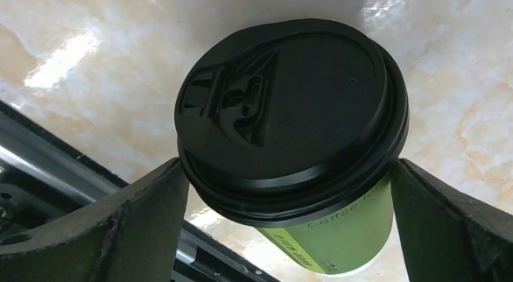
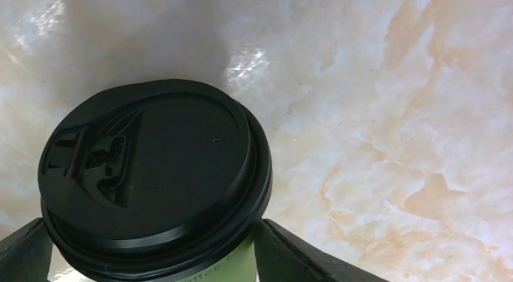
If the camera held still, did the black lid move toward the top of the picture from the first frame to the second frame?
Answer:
No
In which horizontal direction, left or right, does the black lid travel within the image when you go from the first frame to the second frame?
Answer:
Left
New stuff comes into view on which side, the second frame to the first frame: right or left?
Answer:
Left
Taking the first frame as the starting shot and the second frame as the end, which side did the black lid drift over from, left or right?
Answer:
Right
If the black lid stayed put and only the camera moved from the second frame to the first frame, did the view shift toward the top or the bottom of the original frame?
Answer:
The bottom
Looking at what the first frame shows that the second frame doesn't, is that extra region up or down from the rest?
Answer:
Down
